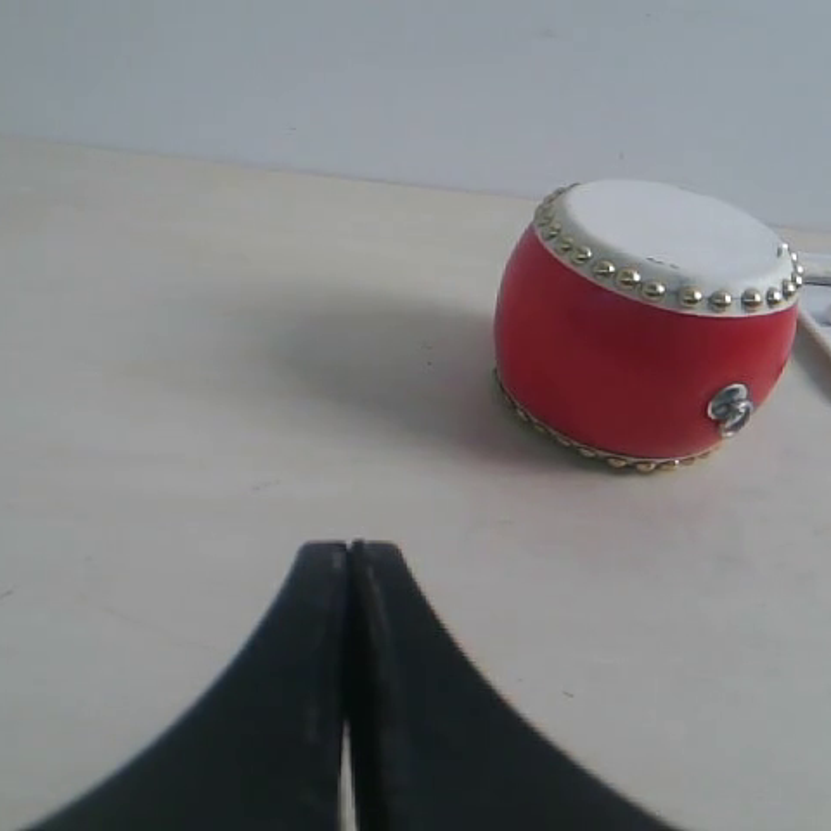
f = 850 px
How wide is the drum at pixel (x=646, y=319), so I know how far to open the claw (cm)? 12.9
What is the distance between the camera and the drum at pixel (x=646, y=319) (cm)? 35.4
